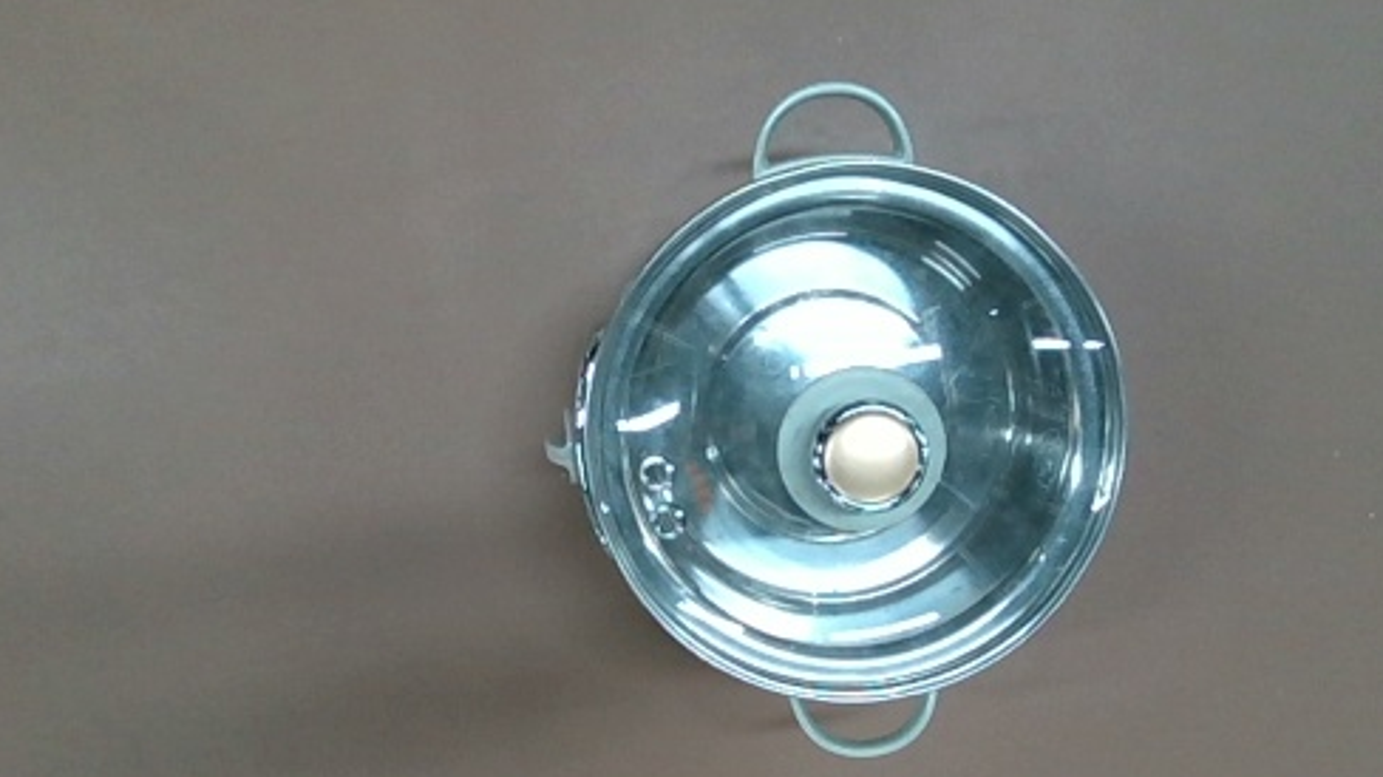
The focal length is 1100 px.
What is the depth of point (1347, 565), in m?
0.628
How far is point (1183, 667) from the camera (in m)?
0.637
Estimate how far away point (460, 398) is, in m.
0.616
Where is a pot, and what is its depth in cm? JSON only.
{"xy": [851, 457], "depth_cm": 43.9}
